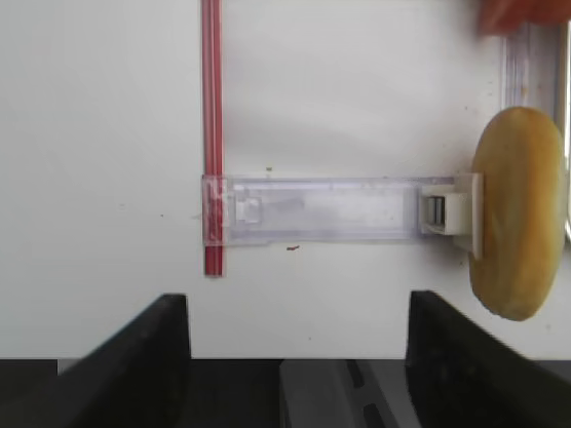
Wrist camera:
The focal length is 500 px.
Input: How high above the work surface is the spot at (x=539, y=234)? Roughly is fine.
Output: The spot at (x=539, y=234) is 4 inches above the work surface.
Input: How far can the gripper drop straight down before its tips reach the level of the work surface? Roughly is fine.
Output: The tool tip's height over the work surface is 6 inches.
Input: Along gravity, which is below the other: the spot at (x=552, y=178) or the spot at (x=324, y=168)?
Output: Of the spot at (x=552, y=178) and the spot at (x=324, y=168), the spot at (x=324, y=168) is lower.
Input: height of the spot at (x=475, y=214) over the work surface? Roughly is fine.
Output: Relative to the work surface, the height of the spot at (x=475, y=214) is 2 inches.
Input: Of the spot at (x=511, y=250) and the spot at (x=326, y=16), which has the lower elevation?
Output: The one that's lower is the spot at (x=326, y=16).
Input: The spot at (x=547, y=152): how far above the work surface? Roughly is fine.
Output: The spot at (x=547, y=152) is 3 inches above the work surface.
